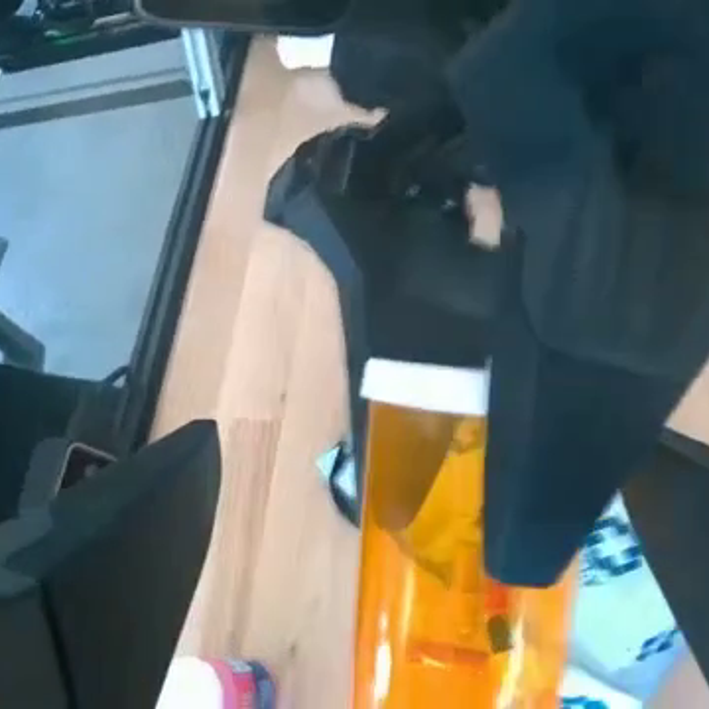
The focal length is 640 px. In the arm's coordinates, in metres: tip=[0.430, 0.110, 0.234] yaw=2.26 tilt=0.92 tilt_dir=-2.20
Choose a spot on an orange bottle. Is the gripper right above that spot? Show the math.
Orange bottle: pixel (461, 637)
Where the gripper would land: (419, 466)
Offset right in the picture ≈ 0.003 m
Offset up in the picture ≈ -0.026 m
Picture right, in the arm's axes = (cos(yaw), sin(yaw)) = (cos(2.26), sin(2.26)) = (-0.636, 0.772)
Picture up, in the arm's axes = (-sin(yaw), cos(yaw)) = (-0.772, -0.636)
Move = offset right × picture right + offset up × picture up = 0.003 × (-0.636, 0.772) + (-0.026) × (-0.772, -0.636) = (0.018, 0.019) m
Goal = tip + move = (0.430, 0.110) + (0.018, 0.019) = (0.448, 0.129) m
Distance to move = √(0.018² + 0.019²) = 0.026 m
Lined up (within 0.02 m)? 0.026 ≥ 0.02, so no
